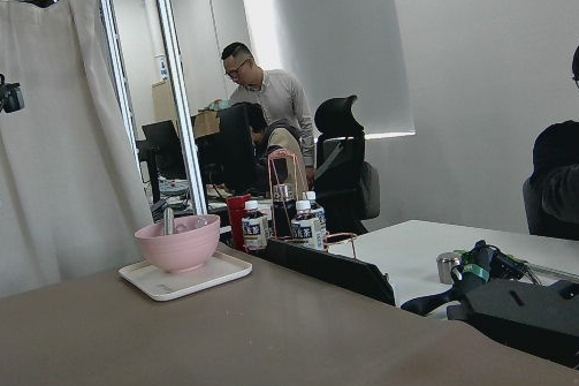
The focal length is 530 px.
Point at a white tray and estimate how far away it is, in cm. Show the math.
Pixel: (162, 286)
Opposite edges: (133, 283), (252, 268)
Apparent size = sqrt((252 - 133)^2 + (283 - 268)^2) = 120 px
Physical size ≈ 26.4 cm
Distance = focal length * physical size / apparent size = 530 * 26.4 / 120 = 116.6 cm
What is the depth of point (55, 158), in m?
1.855
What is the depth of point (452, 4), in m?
2.866
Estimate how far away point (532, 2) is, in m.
2.468
